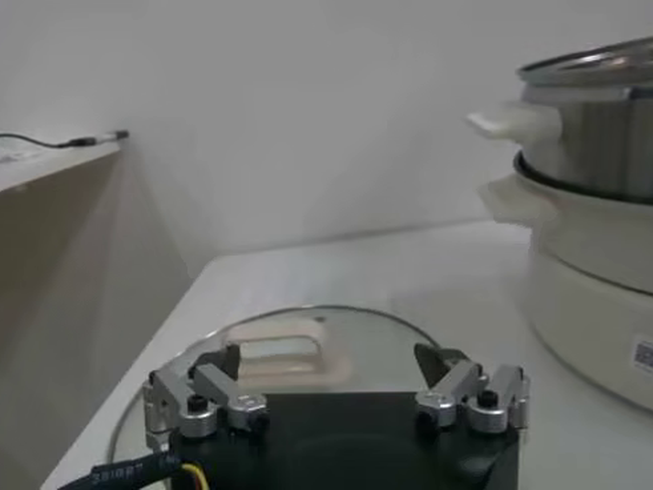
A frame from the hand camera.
> If I'm looking through this camera, how far away is the spot at [504, 257] (m)?
0.539 metres
> How much more distant from the viewpoint is the spot at [5, 454] than the spot at [202, 260] (m)?
0.163 metres
> Report the depth value at the spot at [164, 289]. (in m)
0.731 metres
